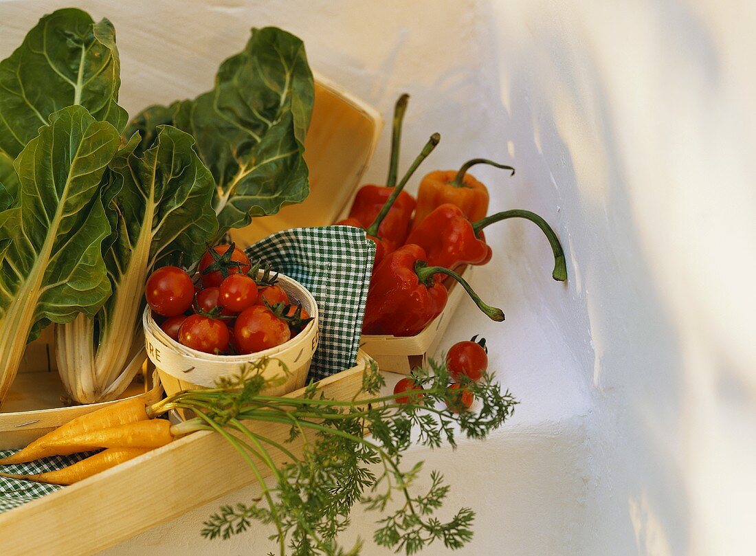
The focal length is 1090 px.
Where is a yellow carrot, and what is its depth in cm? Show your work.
Position in the image: (119, 437)
Endpoints: (47, 446), (168, 429)
Size in the image = √((168 − 47)² + (446 − 429)²) = 122 px
Actual size ≈ 7.8 cm
Distance from the camera = focal length × actual size / size in the image = 1090 × 7.8 / 122 = 69.7 cm
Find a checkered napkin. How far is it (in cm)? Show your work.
Position in the image: (326, 284)
Endpoints: (308, 227), (352, 365)
Size in the image = √((352 − 308)² + (365 − 227)²) = 145 px
Actual size ≈ 10.2 cm
Distance from the camera = focal length × actual size / size in the image = 1090 × 10.2 / 145 = 76.7 cm
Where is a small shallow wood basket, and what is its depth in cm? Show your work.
Position in the image: (216, 367)
Endpoints: (155, 365), (317, 341)
Size in the image = √((317 − 155)² + (365 − 341)²) = 164 px
Actual size ≈ 10.4 cm
Distance from the camera = focal length × actual size / size in the image = 1090 × 10.4 / 164 = 69.1 cm
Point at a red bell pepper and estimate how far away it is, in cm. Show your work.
Position in the image: (470, 239)
Endpoints: (409, 233), (561, 245)
Size in the image = √((561 − 409)² + (245 − 233)²) = 152 px
Actual size ≈ 12.2 cm
Distance from the camera = focal length × actual size / size in the image = 1090 × 12.2 / 152 = 87.5 cm
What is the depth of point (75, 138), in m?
0.71
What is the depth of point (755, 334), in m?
0.63
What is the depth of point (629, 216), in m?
0.74
